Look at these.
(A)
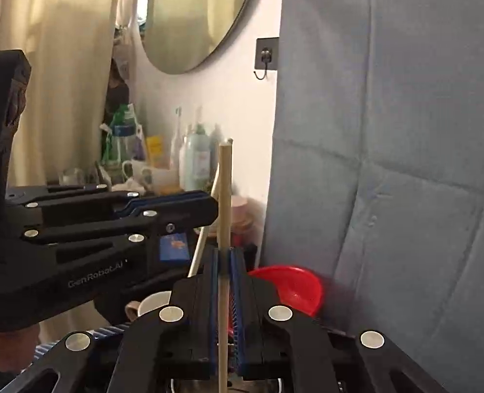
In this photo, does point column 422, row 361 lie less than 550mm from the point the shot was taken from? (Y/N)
Y.
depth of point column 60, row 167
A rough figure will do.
Roughly 859mm from the viewpoint.
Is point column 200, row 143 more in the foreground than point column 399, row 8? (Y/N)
N.
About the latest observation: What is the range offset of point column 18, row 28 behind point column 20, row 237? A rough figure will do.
Point column 18, row 28 sits 505mm further back.
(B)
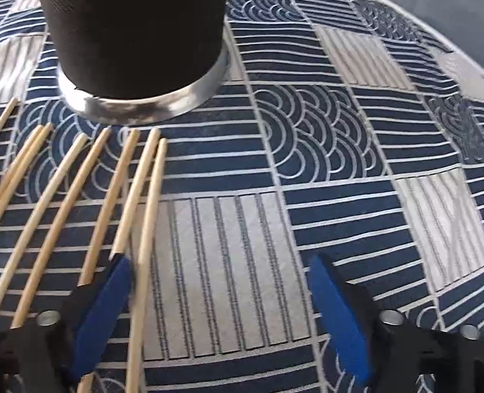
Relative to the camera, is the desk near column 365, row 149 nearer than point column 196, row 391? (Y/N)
N.
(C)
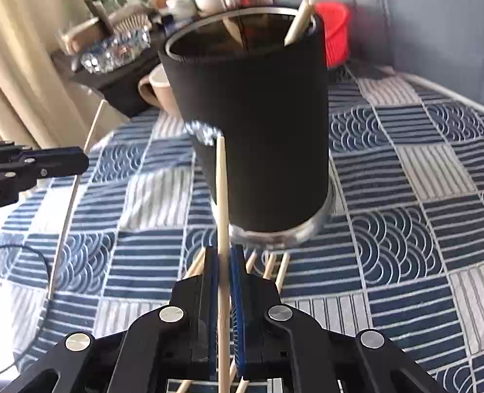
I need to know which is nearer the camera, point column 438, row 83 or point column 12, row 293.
Pretty sure it's point column 12, row 293.
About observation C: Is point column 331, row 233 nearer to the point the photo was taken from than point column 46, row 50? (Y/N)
Y.
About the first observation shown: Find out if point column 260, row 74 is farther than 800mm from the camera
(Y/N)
N.
